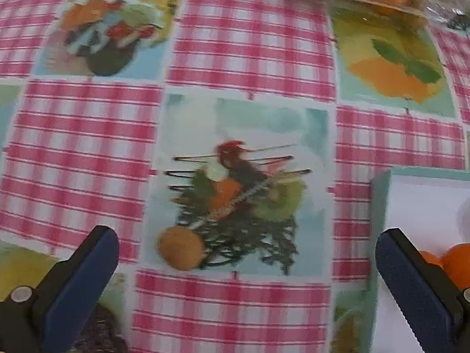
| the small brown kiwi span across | 0.027 meters |
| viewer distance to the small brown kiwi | 0.159 meters |
